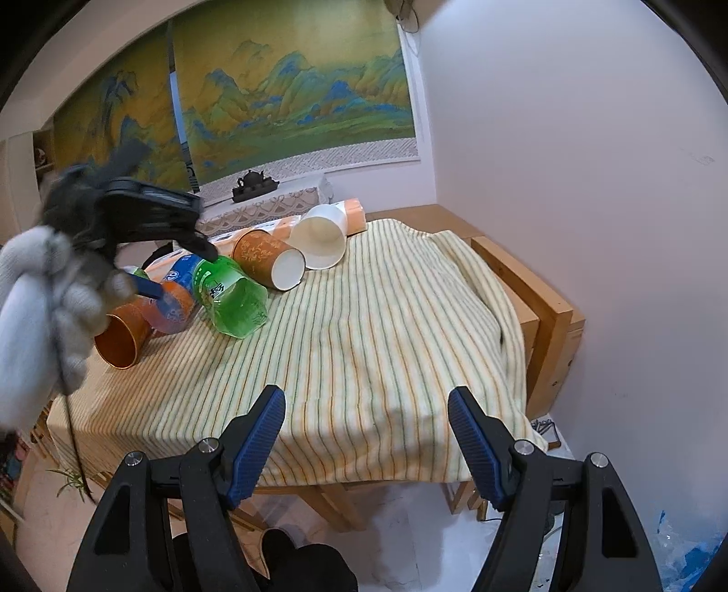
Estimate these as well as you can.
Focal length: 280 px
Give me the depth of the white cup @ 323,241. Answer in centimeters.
35.8
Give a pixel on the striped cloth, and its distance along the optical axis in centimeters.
387,342, 23.4 centimeters
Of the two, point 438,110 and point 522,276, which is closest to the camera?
point 522,276
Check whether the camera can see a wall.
Yes.
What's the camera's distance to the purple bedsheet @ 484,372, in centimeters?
Not in frame.
